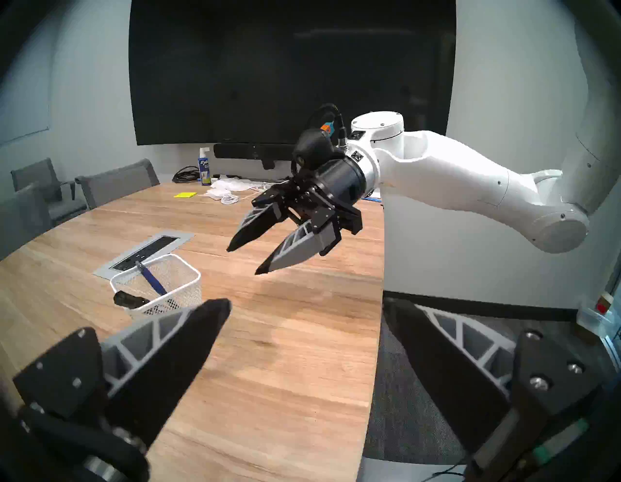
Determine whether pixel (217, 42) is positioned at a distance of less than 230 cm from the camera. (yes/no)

Yes

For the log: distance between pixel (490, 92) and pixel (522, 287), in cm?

113.9 cm

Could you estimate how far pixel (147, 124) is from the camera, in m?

1.194 m

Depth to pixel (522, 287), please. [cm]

125.9 cm

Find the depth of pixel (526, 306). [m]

1.297 m

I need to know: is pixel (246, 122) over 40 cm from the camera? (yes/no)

Yes

